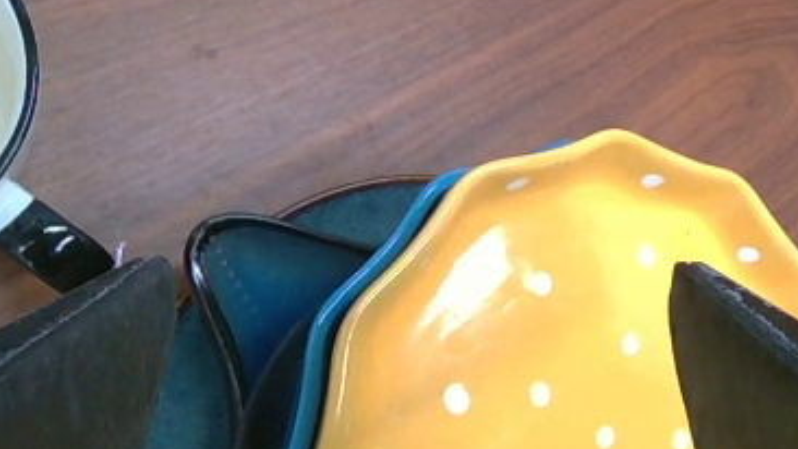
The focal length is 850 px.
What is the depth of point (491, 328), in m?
0.237
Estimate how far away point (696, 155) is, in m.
0.405
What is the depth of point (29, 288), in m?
0.267
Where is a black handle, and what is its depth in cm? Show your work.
Location: (40, 238)
Opposite edges: (37, 273), (73, 227)
Apparent size = √((73 − 37)² + (273 − 227)²) = 58 px
True size ≈ 1.4 cm
Distance = focal length × true size ÷ apparent size = 850 × 1.4 ÷ 58 = 20.5 cm
